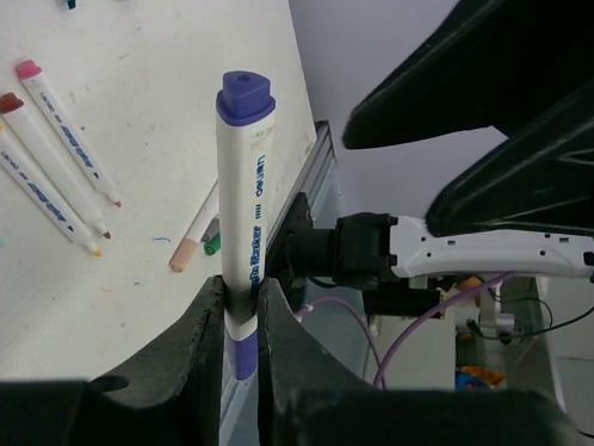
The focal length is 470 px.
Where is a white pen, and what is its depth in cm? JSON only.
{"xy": [33, 80], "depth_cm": 25.9}
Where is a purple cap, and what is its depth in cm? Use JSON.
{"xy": [246, 101], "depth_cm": 9.5}
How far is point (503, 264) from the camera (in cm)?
50.1
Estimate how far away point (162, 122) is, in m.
0.39
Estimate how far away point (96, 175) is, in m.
0.31
